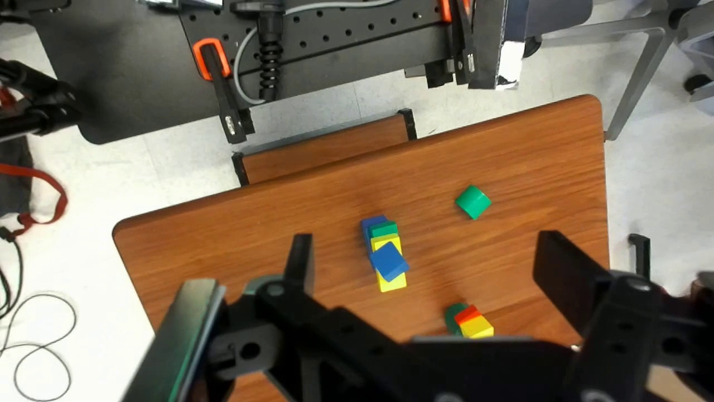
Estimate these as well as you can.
What's the distance to the spot at [473, 202] from the camera position (mm)? Answer: 505 millimeters.
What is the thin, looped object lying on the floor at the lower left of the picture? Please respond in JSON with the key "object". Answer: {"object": "cable"}
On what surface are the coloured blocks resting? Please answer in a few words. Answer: A brown wooden tabletop
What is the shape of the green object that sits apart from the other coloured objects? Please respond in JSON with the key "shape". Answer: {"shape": "cube"}
Depth-wise, how much farther is the point at [430, 109] than the black workbench at [334, 64] (mm)? Answer: 832 millimeters.
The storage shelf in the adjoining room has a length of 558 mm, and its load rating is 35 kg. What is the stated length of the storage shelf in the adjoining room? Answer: The stated length of the storage shelf is 558 mm.
